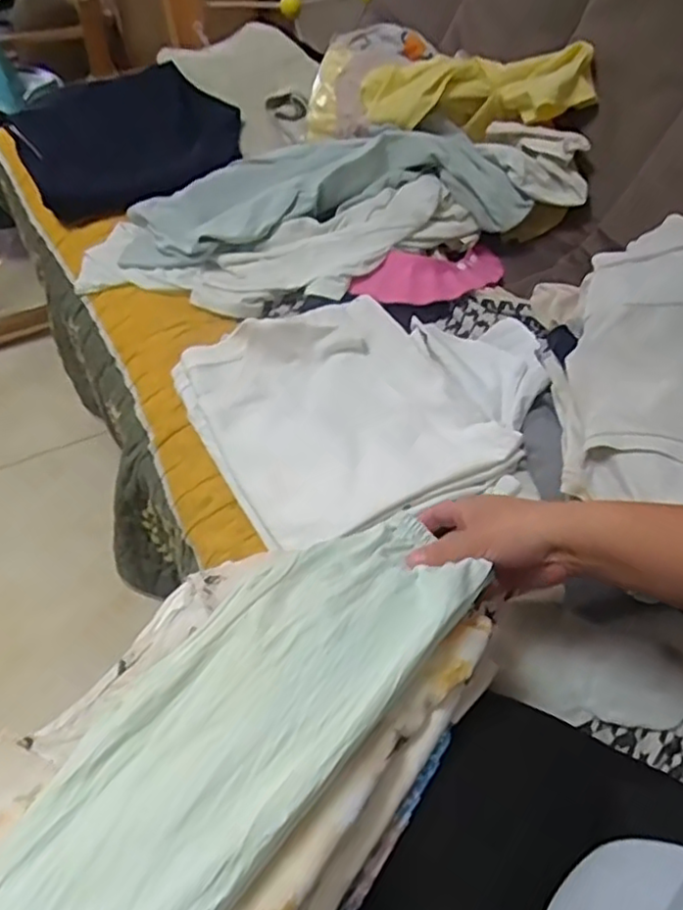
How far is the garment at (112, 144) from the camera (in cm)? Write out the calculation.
Edges: (38, 190), (238, 109)
Real size ≈ 31.4 cm
Size in the image = √((238 − 38)² + (190 − 109)²) = 216 px
Focal length ≈ 680 px
Depth = focal length × real size / size in the image = 680 × 31.4 / 216 = 98.9 cm
